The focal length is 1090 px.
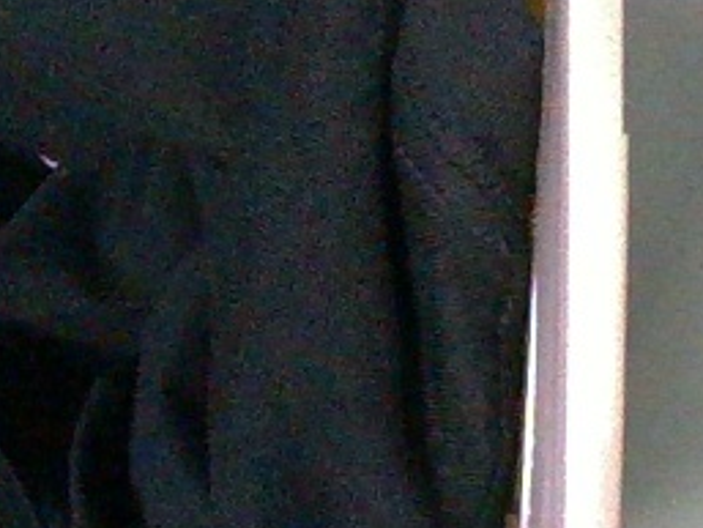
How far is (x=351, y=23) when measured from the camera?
0.138 m

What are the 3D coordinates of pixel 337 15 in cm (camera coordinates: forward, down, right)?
(14.0, -3.1, -0.2)

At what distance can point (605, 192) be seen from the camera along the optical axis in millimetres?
68

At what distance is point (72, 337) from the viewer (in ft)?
0.828

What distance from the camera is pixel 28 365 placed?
0.262 meters

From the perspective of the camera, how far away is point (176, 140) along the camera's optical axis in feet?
0.701

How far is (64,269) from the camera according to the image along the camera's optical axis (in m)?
0.244

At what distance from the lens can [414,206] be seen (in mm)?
130

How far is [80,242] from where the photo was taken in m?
0.243

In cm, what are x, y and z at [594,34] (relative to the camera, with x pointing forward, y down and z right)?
(7.0, -1.5, 1.6)

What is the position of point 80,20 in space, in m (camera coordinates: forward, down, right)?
(0.209, -0.045, -0.050)

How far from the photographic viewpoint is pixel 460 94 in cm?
12.7
